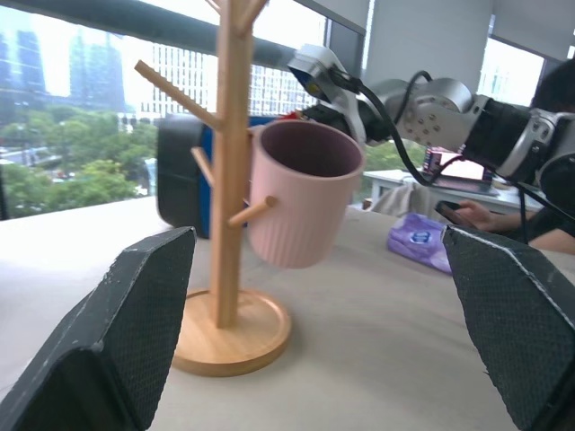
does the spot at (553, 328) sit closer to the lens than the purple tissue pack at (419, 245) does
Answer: Yes
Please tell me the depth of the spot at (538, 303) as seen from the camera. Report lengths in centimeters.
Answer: 6.4 cm
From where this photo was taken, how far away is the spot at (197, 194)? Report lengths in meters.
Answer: 0.527 m
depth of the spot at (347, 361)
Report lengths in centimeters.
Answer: 30.6 cm
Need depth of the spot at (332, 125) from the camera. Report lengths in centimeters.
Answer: 36.1 cm
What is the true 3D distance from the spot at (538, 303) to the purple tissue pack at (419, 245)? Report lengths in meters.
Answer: 0.502 m
